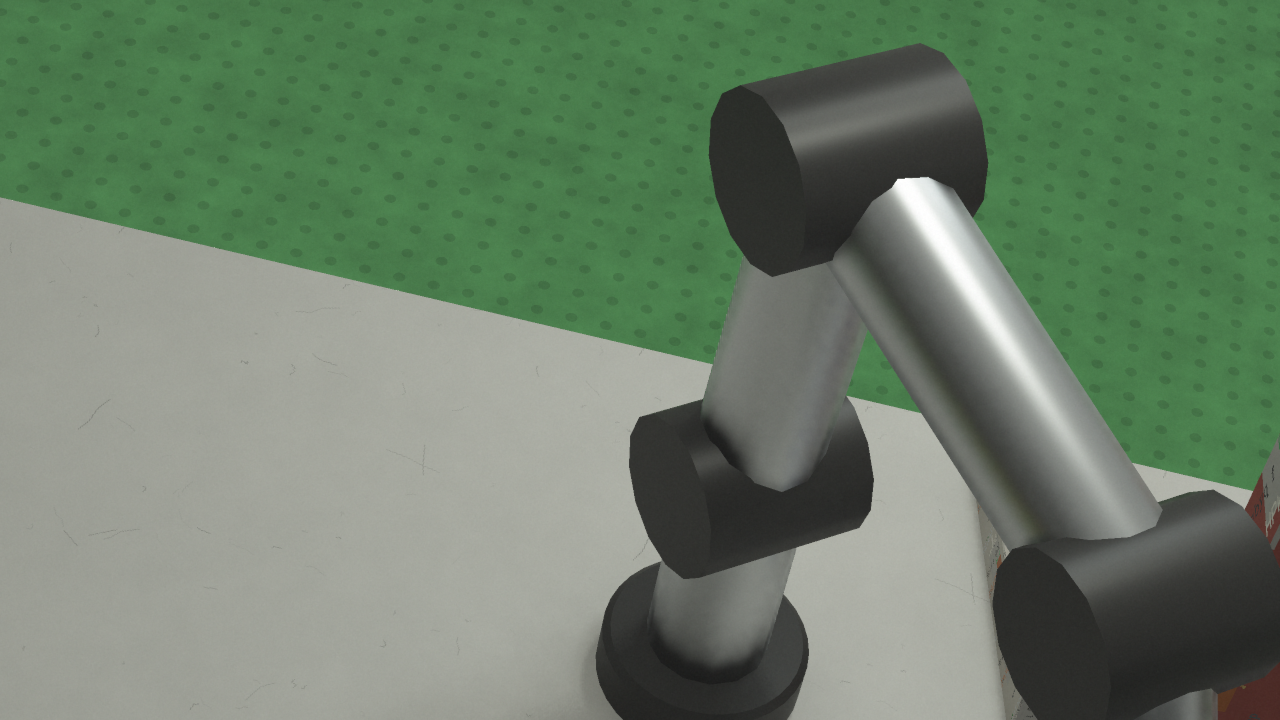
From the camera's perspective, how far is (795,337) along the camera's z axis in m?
1.346

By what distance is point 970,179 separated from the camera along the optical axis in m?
1.286

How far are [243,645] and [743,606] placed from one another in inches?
10.89

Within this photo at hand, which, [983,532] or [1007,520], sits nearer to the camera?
[1007,520]

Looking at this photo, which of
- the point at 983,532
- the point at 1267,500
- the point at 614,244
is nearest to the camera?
the point at 1267,500

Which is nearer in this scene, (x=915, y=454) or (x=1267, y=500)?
(x=1267, y=500)

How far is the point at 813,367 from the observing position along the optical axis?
4.468ft

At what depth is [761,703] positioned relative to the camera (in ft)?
5.070

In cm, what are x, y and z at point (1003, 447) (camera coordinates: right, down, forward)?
(15.6, 3.8, 124.3)

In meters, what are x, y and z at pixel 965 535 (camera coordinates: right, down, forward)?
(0.190, 0.103, 1.694)

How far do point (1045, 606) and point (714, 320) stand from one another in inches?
66.17

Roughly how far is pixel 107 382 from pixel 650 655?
0.367 meters

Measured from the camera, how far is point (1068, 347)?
9.678ft

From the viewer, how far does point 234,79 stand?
9.977 ft

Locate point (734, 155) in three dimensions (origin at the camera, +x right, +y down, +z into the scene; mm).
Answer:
(42, -92, 1297)

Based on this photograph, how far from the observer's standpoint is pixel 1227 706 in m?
1.509

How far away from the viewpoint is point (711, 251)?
296.9 cm

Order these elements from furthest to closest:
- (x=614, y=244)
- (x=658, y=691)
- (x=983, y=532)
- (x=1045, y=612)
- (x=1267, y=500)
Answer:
1. (x=614, y=244)
2. (x=983, y=532)
3. (x=658, y=691)
4. (x=1267, y=500)
5. (x=1045, y=612)

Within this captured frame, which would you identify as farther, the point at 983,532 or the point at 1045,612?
the point at 983,532

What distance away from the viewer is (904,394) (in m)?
2.871

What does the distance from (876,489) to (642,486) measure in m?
0.266

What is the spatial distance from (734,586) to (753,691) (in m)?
0.088

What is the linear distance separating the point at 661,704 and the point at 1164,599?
39.5cm
